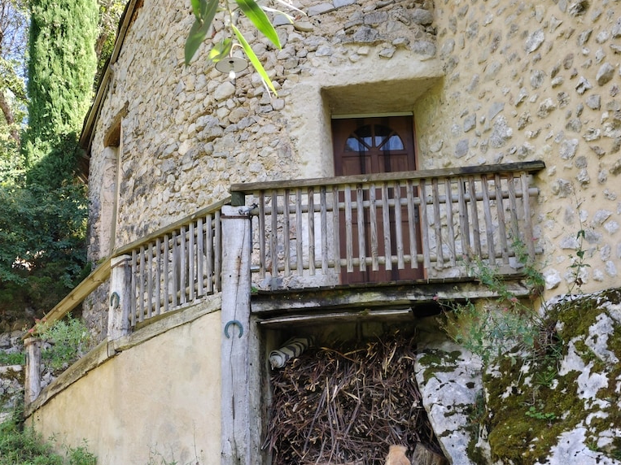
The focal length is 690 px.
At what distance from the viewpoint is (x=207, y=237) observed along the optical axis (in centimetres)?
526

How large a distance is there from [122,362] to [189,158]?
279 centimetres

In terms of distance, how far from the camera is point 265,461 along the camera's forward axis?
5079mm

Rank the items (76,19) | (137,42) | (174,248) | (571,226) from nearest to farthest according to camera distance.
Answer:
(571,226), (174,248), (137,42), (76,19)

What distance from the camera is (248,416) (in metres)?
4.87

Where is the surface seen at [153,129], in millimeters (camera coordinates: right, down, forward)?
(-1962, -1289, 8622)

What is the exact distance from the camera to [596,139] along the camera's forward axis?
455 cm

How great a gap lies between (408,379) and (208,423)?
1539 millimetres

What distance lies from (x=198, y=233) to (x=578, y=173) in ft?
9.32

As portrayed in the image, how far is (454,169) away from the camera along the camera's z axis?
198 inches

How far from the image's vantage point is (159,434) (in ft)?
17.2

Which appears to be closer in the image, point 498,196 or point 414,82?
point 498,196

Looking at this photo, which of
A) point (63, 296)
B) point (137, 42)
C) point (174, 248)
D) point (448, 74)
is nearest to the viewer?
point (174, 248)

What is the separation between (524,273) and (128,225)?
5864 millimetres

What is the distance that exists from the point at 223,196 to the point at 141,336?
207cm

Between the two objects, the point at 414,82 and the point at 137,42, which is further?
the point at 137,42

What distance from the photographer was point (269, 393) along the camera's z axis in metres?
5.33

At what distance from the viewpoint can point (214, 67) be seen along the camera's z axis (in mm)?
7325

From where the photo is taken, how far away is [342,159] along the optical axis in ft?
24.8

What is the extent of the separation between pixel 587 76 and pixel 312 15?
317 centimetres

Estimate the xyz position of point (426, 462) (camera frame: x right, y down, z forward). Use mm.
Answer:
(809, 1606, 4775)

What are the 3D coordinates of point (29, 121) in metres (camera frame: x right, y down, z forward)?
(-5.27, -2.09, 13.01)

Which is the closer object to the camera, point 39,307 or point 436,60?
point 436,60
